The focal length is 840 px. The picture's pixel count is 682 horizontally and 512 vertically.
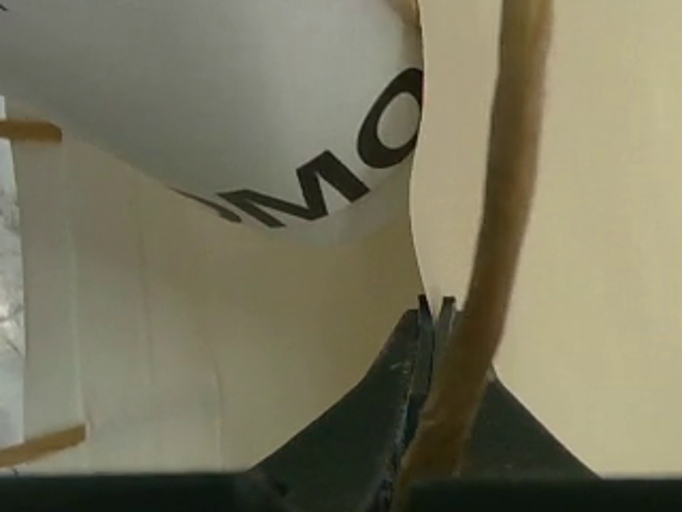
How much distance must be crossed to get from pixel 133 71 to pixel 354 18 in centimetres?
3.5

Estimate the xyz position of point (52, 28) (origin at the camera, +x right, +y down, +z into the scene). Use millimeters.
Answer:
(-36, -29, 112)

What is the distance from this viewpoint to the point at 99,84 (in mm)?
123

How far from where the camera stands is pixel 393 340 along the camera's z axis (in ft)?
0.416

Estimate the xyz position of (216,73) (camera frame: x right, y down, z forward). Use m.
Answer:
(-0.018, -0.027, 0.125)

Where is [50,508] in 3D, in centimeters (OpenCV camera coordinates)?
(-1.1, 1.0, 3.6)

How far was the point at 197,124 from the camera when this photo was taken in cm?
13.4

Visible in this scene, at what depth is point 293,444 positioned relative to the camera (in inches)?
3.57

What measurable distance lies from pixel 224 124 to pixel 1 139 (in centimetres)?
29.5

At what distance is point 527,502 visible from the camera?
0.033 meters

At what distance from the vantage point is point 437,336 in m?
0.130

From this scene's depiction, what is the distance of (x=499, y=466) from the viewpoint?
80mm

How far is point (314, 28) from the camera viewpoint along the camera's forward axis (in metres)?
0.128

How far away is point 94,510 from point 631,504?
22 millimetres

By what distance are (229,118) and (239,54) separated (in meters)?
0.013

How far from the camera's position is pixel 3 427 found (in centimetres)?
38.9

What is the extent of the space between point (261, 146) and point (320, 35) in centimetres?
2.2
